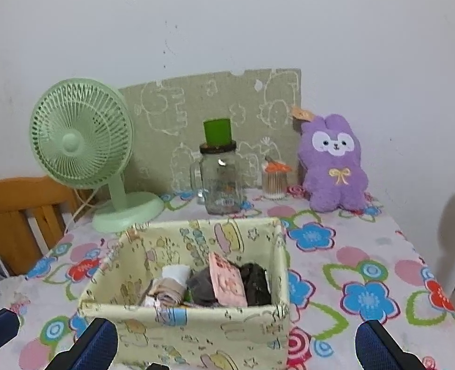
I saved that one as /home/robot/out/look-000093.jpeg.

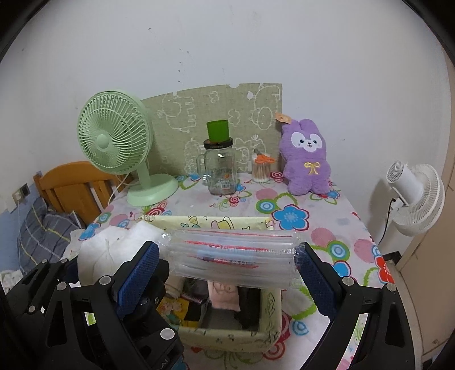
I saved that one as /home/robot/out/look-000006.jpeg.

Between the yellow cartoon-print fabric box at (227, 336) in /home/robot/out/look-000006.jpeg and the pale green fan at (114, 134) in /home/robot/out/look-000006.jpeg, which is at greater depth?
That's the pale green fan.
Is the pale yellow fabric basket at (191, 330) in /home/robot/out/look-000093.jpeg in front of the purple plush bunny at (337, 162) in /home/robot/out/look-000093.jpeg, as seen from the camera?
Yes
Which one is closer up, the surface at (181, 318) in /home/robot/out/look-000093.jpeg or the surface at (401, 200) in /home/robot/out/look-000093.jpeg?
That's the surface at (181, 318) in /home/robot/out/look-000093.jpeg.
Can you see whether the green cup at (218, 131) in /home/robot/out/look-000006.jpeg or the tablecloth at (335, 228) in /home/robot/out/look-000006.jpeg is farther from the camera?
My answer is the green cup.
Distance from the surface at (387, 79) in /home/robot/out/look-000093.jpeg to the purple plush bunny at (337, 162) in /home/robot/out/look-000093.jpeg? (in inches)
approx 10.8in
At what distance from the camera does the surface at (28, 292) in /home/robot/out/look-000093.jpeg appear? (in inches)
Estimated at 15.5in.
